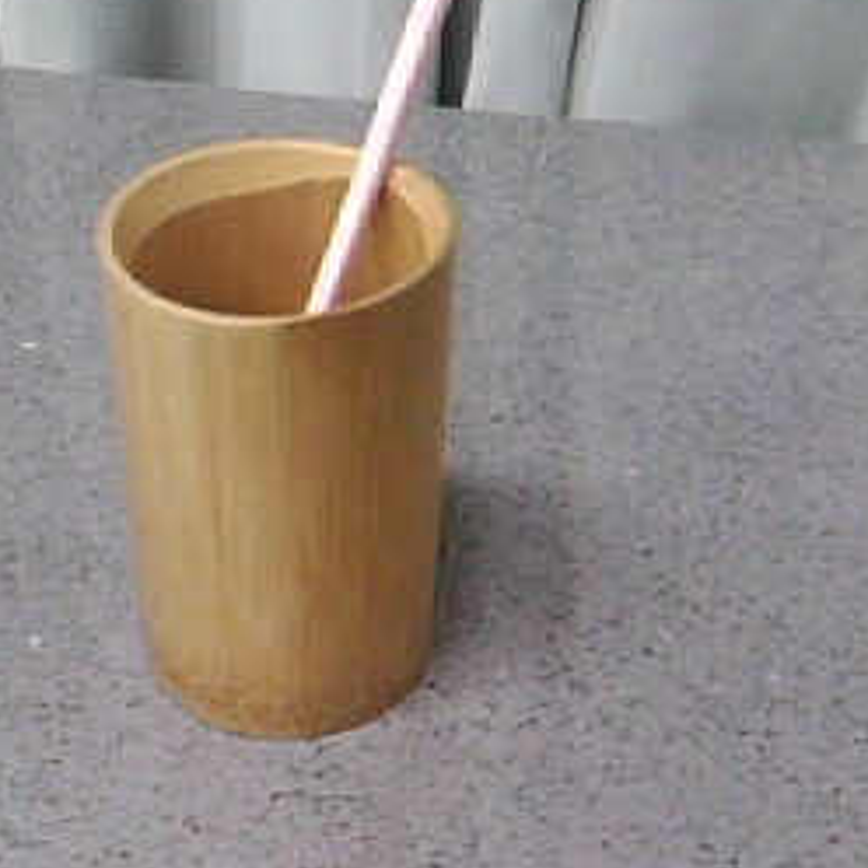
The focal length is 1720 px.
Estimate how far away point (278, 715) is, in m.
0.44
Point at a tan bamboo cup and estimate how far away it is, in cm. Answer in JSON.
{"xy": [285, 428], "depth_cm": 37.4}
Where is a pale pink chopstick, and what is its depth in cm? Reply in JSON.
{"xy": [355, 204], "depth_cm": 40.3}
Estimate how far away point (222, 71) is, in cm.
74.5
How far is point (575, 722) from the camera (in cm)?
45.3
